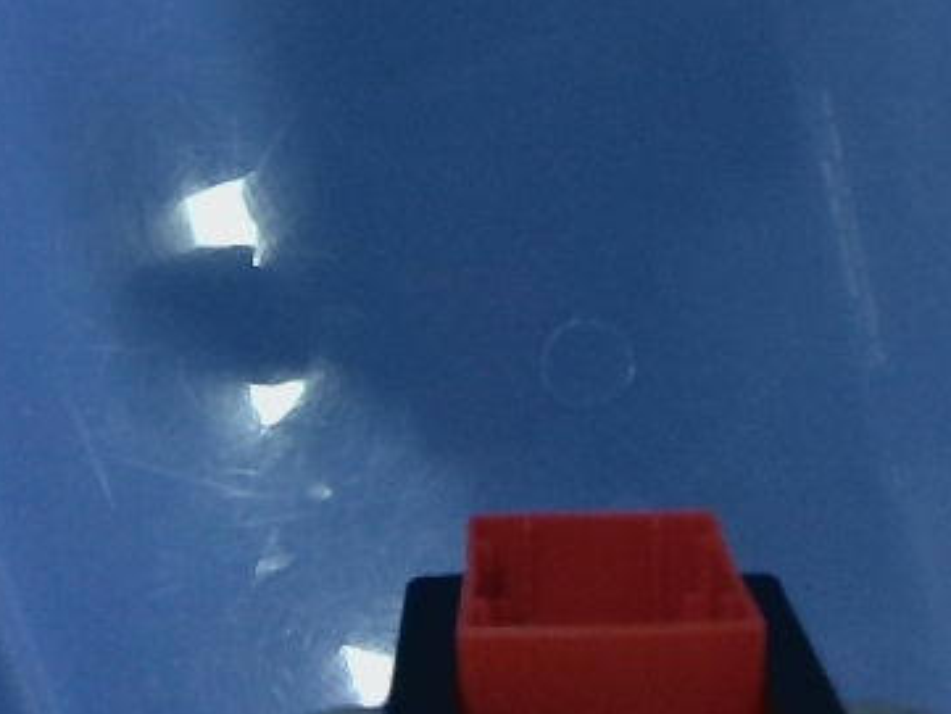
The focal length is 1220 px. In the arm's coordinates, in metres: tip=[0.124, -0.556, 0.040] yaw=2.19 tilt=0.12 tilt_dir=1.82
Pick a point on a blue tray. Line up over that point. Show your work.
Blue tray: pixel (704, 51)
Spot straight below the gripper: (591, 649)
Offset right in the picture ≈ 0.028 m
Offset up in the picture ≈ 0.077 m
Picture right, in the arm's axes = (cos(yaw), sin(yaw)) = (cos(2.19), sin(2.19)) = (-0.580, 0.814)
Picture up, in the arm's axes = (-sin(yaw), cos(yaw)) = (-0.814, -0.580)
Move = offset right × picture right + offset up × picture up = 0.028 × (-0.580, 0.814) + 0.077 × (-0.814, -0.580) = (-0.079, -0.022) m
Goal = tip + move = (0.124, -0.556) + (-0.079, -0.022) = (0.045, -0.578) m
Distance to move = √((-0.079)² + (-0.022)²) = 0.082 m
Lined up before moving (within 0.02 m)? 0.082 ≥ 0.02, so no
